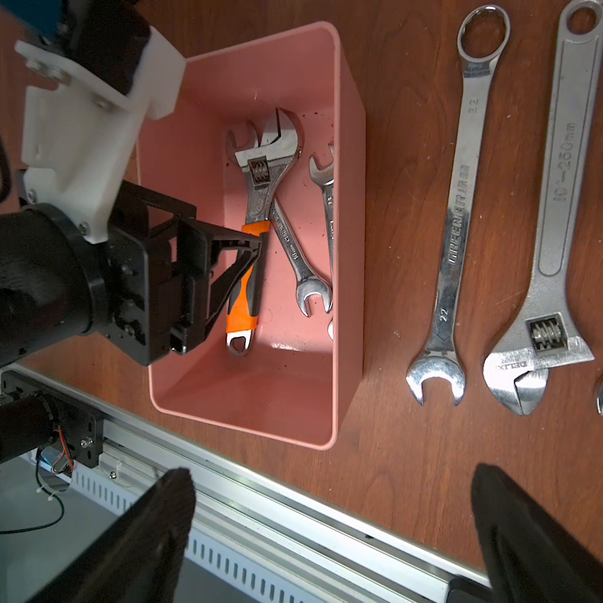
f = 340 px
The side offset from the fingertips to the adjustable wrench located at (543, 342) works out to 134 mm to the right.
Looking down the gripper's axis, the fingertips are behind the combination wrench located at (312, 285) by 199 mm.
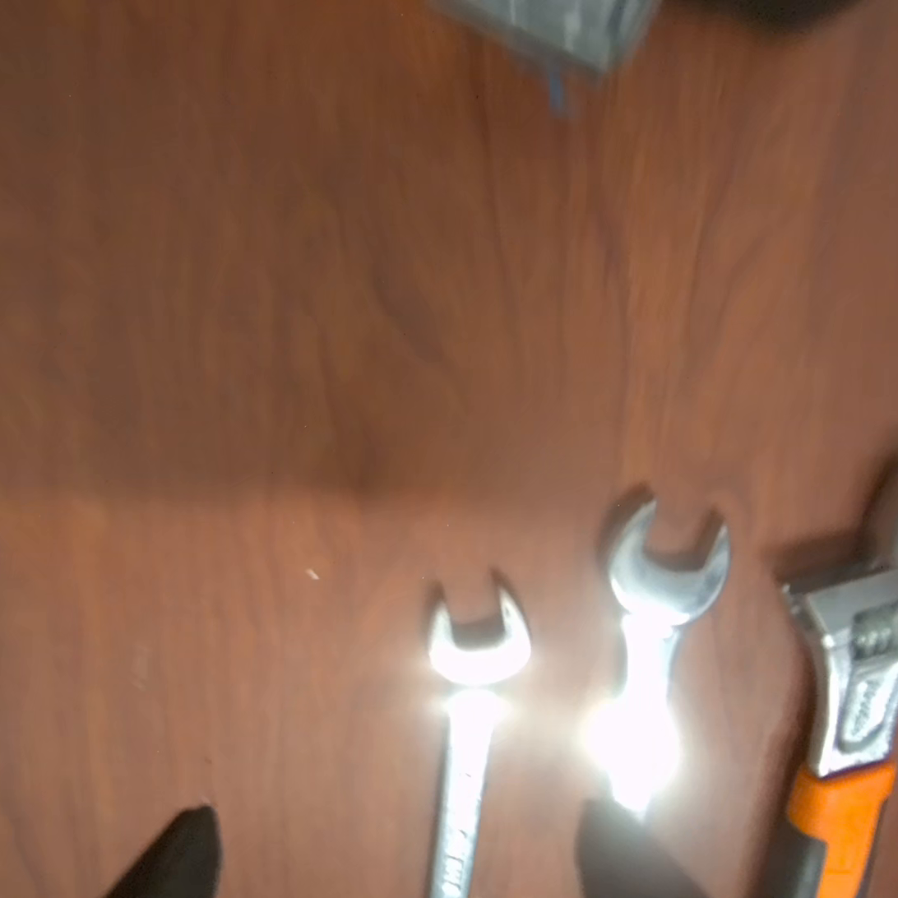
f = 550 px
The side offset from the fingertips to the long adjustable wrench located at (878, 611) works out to 130 mm to the right.
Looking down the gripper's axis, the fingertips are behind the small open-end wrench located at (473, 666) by 64 mm.
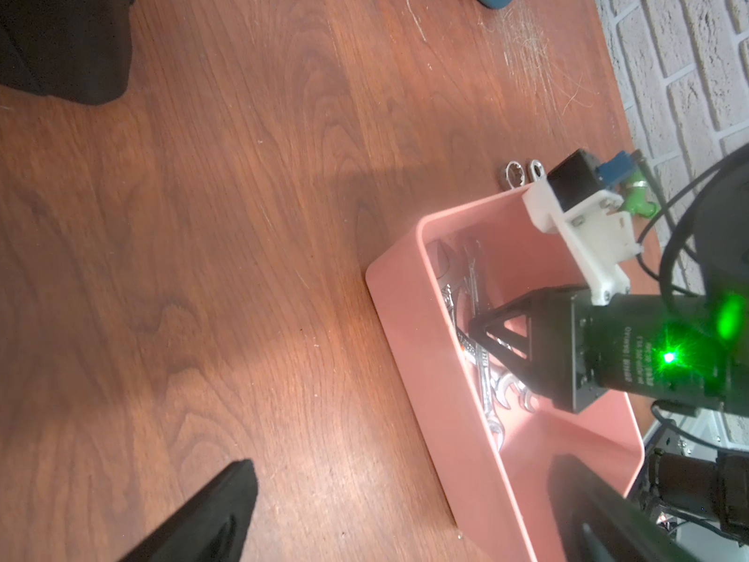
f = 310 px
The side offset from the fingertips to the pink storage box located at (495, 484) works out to 51 mm to the right.
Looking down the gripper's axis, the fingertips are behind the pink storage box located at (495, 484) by 52 mm.
